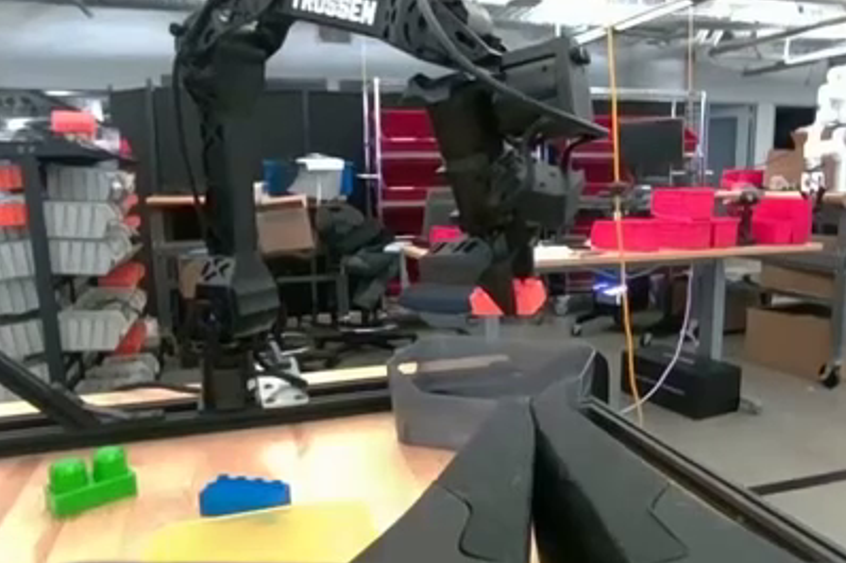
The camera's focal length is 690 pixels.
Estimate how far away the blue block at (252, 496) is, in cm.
53.7
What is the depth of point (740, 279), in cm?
386.8
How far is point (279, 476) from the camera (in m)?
0.604
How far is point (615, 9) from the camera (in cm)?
495.5
